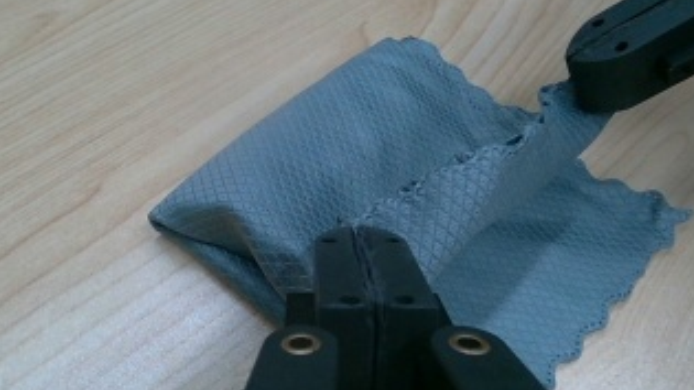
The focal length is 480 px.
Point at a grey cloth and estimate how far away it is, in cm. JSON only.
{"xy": [395, 153], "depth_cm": 16.8}
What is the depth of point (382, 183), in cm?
16.4
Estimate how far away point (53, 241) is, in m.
0.15
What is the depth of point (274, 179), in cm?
14.7
